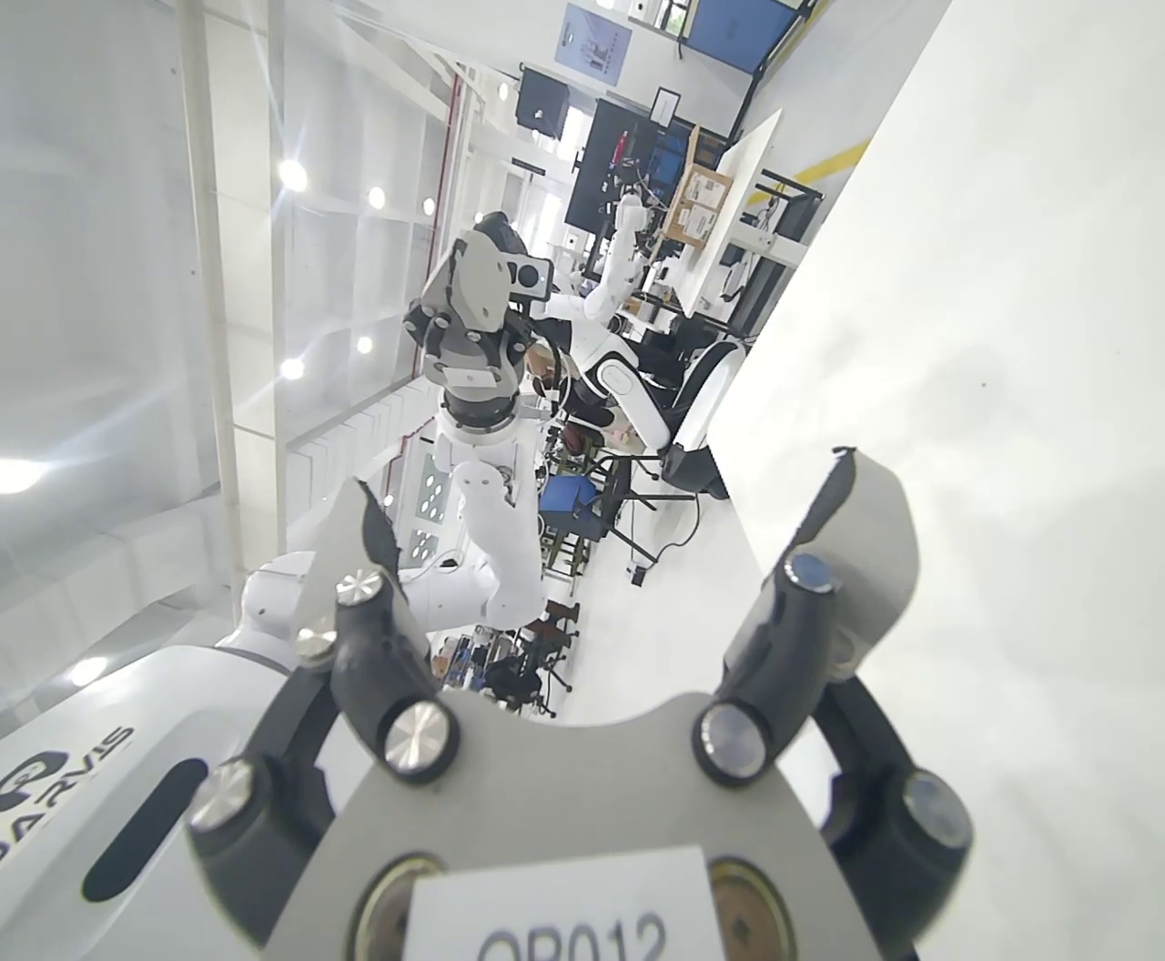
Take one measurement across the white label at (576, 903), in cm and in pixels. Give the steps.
True size ≈ 3.5 cm
Edges: (411, 903), (713, 903)
Size in pixels = 713 - 411 = 302 px
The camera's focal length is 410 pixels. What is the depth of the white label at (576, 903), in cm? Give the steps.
Distance = focal length * true size / size in pixels = 410 * 3.5 / 302 = 4.8 cm
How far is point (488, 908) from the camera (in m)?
0.047
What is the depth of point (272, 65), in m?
2.487
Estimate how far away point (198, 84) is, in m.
2.379
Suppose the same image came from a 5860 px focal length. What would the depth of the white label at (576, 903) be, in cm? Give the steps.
Distance = focal length * true size / size in pixels = 5860 * 3.5 / 302 = 67.9 cm
